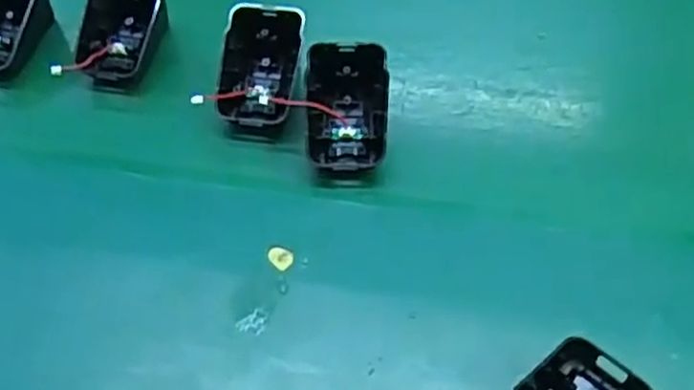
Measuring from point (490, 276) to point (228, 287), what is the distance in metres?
0.128

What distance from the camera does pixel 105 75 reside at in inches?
16.82

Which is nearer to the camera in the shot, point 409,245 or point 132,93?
point 409,245

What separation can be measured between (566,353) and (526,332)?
0.031 metres

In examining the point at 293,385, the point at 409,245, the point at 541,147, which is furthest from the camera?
the point at 541,147

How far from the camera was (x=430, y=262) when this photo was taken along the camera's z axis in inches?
14.11

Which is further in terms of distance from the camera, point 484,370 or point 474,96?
point 474,96

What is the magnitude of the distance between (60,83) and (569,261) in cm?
31.4

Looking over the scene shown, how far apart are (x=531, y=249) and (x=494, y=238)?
1.9 centimetres

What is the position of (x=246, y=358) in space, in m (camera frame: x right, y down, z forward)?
(-0.045, 0.074, 0.324)

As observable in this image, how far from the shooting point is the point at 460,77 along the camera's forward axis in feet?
1.415

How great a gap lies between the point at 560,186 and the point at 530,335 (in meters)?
0.094

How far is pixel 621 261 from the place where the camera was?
0.356m

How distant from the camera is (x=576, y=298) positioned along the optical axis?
0.345 meters

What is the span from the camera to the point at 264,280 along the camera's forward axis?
349 millimetres

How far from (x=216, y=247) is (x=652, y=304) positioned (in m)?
0.214

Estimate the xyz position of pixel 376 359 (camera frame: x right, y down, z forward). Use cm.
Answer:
(1.3, 7.4, 32.4)

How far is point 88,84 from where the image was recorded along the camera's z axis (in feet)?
1.450

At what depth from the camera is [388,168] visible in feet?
1.314

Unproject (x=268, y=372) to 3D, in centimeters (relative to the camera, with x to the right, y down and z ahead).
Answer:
(-3.5, 7.9, 32.0)

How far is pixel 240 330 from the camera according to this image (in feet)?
1.092

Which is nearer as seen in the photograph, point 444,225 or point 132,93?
point 444,225

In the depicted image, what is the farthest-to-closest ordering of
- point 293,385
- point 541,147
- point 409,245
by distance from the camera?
point 541,147
point 409,245
point 293,385
